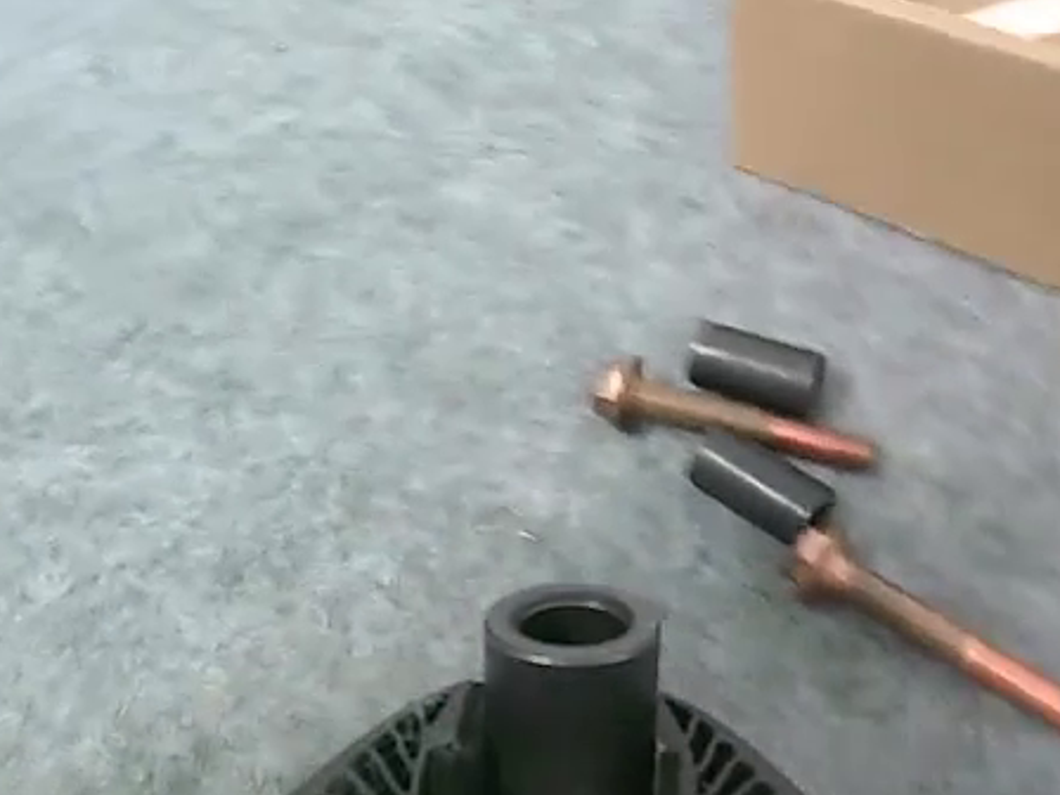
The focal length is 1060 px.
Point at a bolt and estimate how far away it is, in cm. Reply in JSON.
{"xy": [632, 401], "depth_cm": 28.2}
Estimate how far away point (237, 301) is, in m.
0.330
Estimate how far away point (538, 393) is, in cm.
30.2
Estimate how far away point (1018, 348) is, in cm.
29.6
